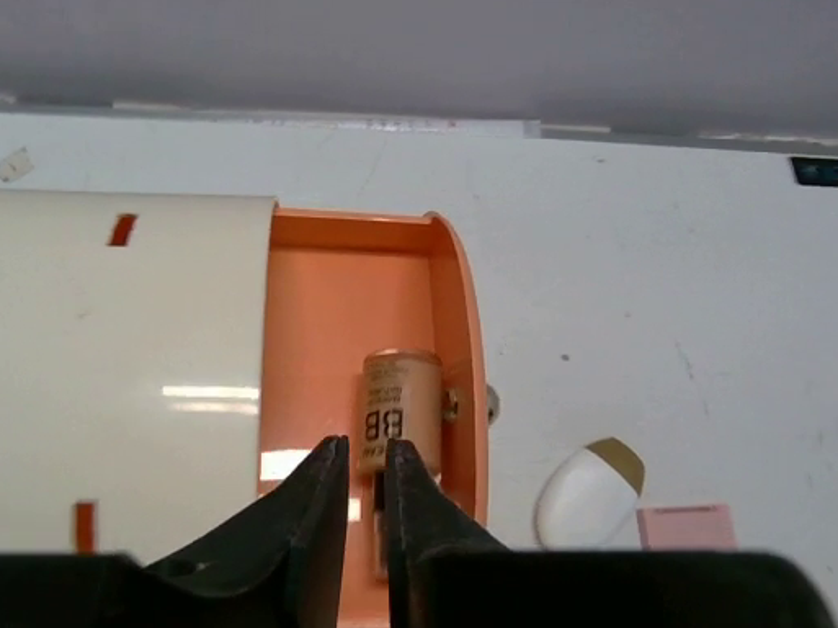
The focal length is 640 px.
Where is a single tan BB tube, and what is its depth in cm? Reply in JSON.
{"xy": [402, 399], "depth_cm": 27.4}
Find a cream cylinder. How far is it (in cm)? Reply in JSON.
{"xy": [77, 358], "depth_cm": 21.7}
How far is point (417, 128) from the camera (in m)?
0.581
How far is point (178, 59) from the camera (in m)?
0.514
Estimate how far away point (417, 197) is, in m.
0.555
